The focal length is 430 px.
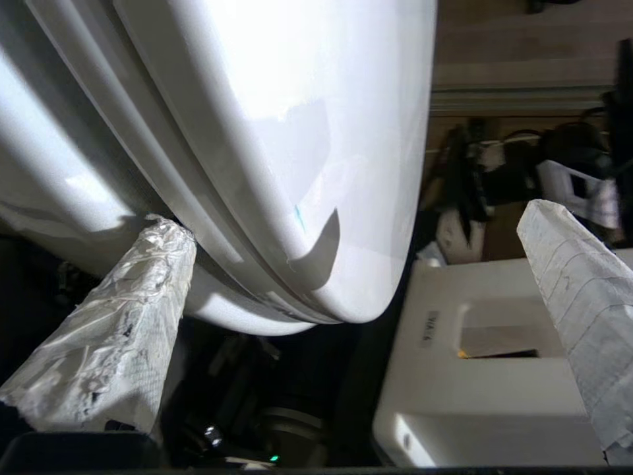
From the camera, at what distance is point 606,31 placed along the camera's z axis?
57.90 inches

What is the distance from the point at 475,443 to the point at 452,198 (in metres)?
0.33

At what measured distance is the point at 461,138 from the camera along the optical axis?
0.62 metres

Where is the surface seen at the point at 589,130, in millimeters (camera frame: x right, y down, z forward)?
(356, -140, 558)

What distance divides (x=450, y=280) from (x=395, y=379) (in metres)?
0.12

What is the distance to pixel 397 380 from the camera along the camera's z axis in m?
0.34

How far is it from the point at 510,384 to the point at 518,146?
0.40 metres

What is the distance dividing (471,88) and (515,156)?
0.80 m

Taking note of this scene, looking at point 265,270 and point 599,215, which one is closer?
point 265,270

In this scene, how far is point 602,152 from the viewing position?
0.54 m

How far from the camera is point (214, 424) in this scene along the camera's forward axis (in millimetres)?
524

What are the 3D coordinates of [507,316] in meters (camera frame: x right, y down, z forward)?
(0.164, 0.069, 0.369)

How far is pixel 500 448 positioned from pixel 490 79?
1219mm

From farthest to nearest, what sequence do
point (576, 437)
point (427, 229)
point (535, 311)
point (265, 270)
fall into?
point (427, 229) > point (535, 311) > point (576, 437) > point (265, 270)

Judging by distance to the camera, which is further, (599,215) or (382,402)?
(599,215)

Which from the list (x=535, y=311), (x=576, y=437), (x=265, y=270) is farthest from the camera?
(x=535, y=311)

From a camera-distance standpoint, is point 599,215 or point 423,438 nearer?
point 423,438

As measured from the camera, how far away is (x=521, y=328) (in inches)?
14.53

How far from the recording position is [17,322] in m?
0.51

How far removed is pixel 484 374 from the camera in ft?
1.04

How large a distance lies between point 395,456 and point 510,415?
0.288 ft

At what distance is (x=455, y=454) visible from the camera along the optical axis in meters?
0.32

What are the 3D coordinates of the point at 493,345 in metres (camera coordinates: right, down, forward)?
(0.158, 0.096, 0.381)
